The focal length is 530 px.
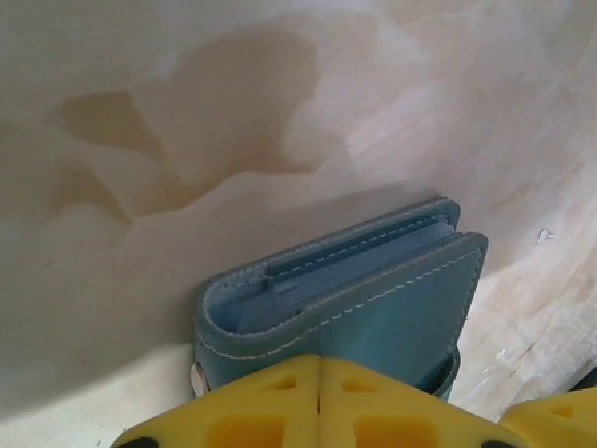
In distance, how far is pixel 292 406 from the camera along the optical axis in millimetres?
74

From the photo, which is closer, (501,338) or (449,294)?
(449,294)

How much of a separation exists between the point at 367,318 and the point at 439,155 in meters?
0.043

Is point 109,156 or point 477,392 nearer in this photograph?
point 109,156

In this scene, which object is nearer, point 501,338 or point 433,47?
point 433,47

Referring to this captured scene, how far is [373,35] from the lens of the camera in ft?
0.286

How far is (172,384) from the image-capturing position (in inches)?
4.05

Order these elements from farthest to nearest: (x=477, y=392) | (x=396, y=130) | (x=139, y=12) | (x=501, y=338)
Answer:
(x=477, y=392), (x=501, y=338), (x=396, y=130), (x=139, y=12)

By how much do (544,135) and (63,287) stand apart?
0.135 metres

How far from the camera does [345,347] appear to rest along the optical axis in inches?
3.95

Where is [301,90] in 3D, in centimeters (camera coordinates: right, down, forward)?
(0.1, -2.2, 8.4)

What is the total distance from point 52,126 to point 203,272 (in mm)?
38

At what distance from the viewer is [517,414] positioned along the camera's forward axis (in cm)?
13.6

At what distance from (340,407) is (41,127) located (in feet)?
0.172

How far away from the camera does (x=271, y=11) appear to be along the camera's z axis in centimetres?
7.3

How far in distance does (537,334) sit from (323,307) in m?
0.217

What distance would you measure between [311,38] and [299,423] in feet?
0.182

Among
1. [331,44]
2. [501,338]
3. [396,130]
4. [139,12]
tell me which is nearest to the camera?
[139,12]

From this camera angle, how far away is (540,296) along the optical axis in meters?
0.237

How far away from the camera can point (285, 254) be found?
0.102 metres

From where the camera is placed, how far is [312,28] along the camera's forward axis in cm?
7.9

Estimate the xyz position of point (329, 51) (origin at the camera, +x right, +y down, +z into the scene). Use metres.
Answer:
(0.005, -0.028, 0.083)

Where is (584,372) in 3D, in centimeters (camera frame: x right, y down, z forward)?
(24.4, 12.7, 44.5)
